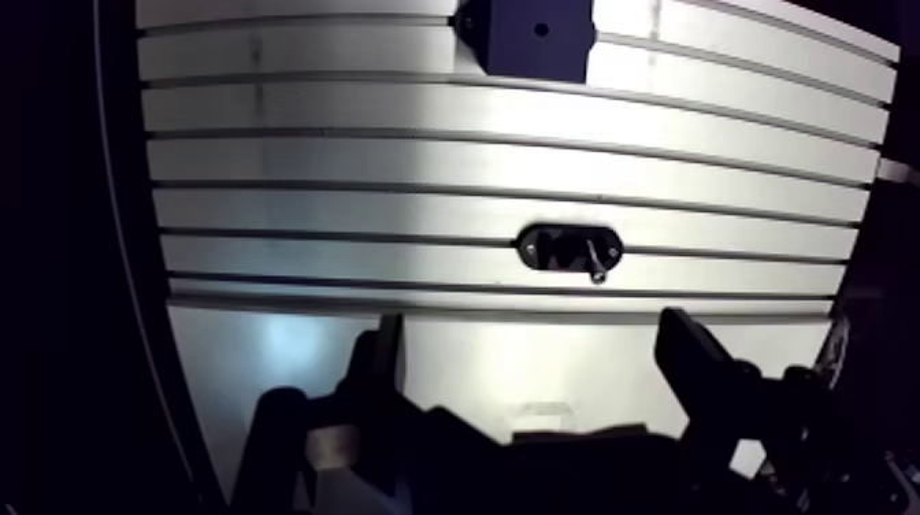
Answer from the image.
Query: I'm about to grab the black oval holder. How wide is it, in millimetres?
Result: About 46 millimeters
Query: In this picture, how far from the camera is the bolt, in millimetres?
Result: About 460 millimeters
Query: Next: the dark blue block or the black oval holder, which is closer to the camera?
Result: The dark blue block
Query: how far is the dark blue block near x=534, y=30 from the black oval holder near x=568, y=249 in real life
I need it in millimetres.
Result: About 214 millimeters
